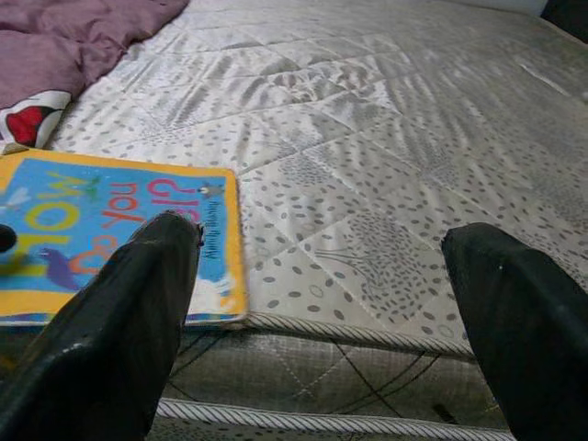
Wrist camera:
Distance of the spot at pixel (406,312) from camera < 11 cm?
Nope.
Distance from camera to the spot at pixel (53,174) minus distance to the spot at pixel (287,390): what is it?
5.2 cm.
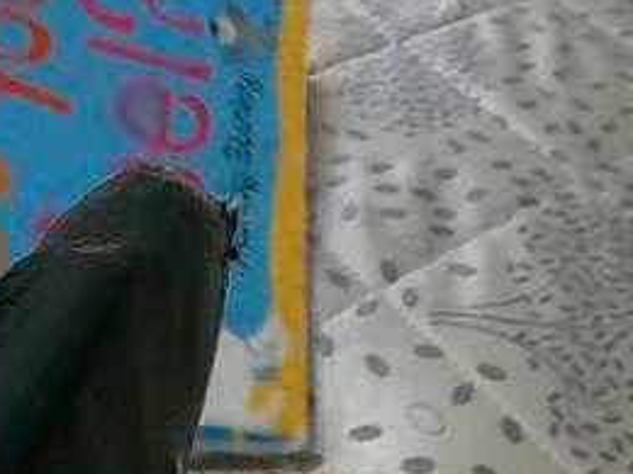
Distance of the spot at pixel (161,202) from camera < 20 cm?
Yep.
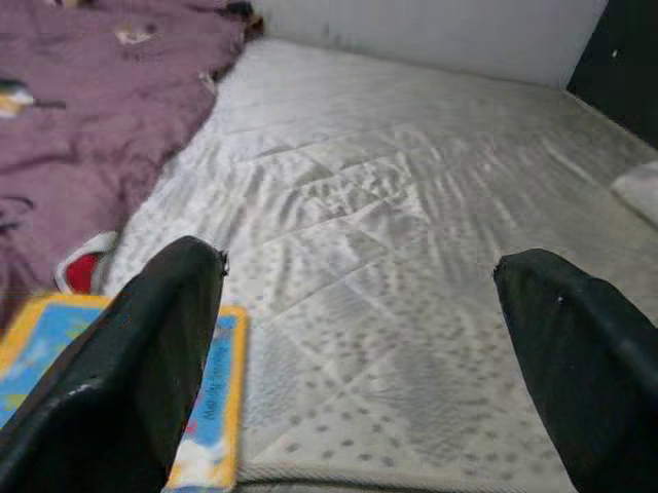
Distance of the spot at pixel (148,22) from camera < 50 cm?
Nope.
